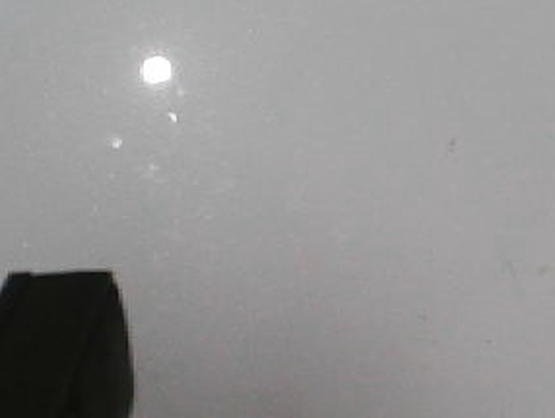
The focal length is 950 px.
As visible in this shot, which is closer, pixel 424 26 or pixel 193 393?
pixel 193 393

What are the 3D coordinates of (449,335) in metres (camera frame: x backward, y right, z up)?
(-0.362, 0.064, -0.046)

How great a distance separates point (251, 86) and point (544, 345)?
0.16 metres

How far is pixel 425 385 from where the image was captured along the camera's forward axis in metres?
0.35

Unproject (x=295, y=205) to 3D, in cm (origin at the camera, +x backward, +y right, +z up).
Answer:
(-38.4, 0.7, 0.2)

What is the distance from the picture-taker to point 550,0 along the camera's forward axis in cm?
42.3

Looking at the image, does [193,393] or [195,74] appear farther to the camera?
[195,74]

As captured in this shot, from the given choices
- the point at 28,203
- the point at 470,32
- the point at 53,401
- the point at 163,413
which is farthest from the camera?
the point at 470,32

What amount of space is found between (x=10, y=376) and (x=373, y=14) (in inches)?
13.68

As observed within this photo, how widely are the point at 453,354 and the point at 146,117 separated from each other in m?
0.16

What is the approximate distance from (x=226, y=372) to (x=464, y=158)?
0.419 ft

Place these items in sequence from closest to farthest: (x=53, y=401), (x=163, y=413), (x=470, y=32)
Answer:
(x=53, y=401)
(x=163, y=413)
(x=470, y=32)

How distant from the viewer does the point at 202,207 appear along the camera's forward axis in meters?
0.38

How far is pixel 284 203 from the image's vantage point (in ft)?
1.26

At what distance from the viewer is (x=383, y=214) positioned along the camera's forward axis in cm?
38.2

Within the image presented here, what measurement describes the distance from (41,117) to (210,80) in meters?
0.07

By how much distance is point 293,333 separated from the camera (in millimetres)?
363

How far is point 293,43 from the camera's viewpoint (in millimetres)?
415

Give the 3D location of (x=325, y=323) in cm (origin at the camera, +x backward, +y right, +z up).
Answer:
(-36.5, 1.8, -4.2)

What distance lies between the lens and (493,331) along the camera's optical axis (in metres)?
0.36

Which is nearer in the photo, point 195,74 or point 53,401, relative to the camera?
point 53,401

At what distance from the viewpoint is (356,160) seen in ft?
1.28

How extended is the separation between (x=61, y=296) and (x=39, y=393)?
0.055 feet
